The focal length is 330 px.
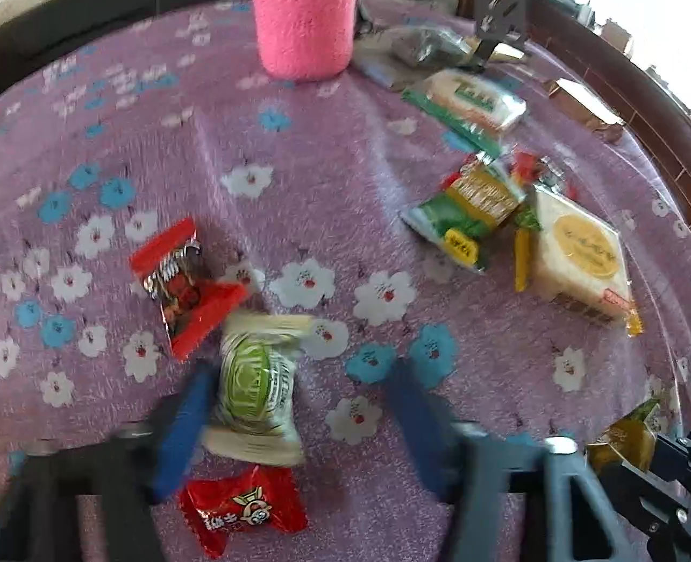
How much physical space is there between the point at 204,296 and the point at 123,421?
0.205 ft

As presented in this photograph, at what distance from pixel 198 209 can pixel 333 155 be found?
0.081m

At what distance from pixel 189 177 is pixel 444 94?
7.44 inches

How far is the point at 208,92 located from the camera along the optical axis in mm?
212

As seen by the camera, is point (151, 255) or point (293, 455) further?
point (151, 255)

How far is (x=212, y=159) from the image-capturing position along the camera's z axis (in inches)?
6.32

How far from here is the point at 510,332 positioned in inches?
5.63

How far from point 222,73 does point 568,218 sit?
0.282m

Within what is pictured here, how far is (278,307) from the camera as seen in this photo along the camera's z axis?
0.132 m

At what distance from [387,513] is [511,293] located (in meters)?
0.116

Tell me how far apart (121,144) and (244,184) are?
90 millimetres

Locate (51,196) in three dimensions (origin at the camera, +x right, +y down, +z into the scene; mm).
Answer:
(-162, -48, 127)

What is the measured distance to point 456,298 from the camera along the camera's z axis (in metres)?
0.147

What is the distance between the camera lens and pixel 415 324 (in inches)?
5.42

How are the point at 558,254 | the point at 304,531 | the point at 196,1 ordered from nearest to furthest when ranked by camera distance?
the point at 304,531 → the point at 558,254 → the point at 196,1

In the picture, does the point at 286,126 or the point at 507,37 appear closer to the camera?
the point at 286,126

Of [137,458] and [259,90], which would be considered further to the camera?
[259,90]

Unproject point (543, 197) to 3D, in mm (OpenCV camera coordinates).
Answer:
(119, -48, 166)

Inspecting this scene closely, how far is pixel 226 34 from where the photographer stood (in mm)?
269

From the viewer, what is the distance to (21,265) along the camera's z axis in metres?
0.118

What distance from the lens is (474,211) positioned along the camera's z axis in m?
0.148

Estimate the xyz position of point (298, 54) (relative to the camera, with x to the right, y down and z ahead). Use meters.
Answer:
(-0.029, -0.170, 0.205)

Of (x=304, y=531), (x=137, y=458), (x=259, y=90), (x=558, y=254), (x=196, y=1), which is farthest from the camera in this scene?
(x=196, y=1)
